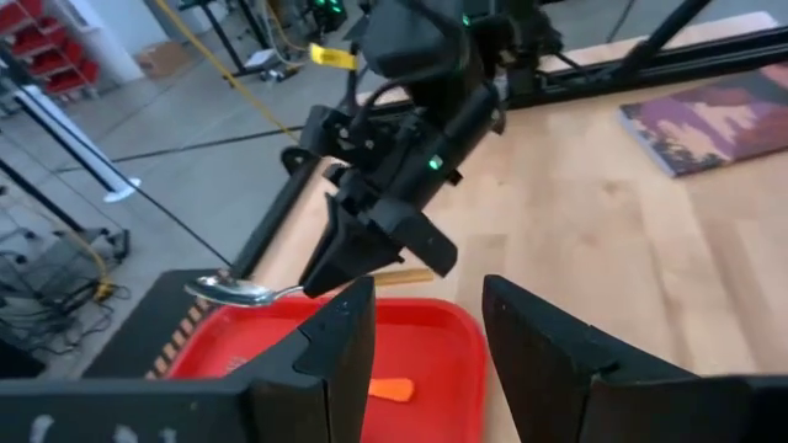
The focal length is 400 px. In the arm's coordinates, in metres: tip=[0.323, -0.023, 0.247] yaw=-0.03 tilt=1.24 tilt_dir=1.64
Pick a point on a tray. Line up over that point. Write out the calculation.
Tray: at (427, 334)
Where the gripper would land: below the image
Gap right in the image ≈ -0.058 m
Gap up in the image ≈ 0.174 m
Image right, in the arm's axes = (cos(yaw), sin(yaw)) = (cos(-0.03), sin(-0.03)) = (1.000, -0.030)
Image up, in the arm's axes = (-sin(yaw), cos(yaw)) = (0.030, 1.000)
Move = gap right × image right + gap up × image up = -0.058 × (1.000, -0.030) + 0.174 × (0.030, 1.000) = (-0.053, 0.176) m
Target = tip + move = (0.323, -0.023) + (-0.053, 0.176) = (0.270, 0.153) m
Distance to move = √((-0.053)² + 0.176²) = 0.184 m
Lined up to begin with (within 0.02 m)? 0.184 ≥ 0.02, so no
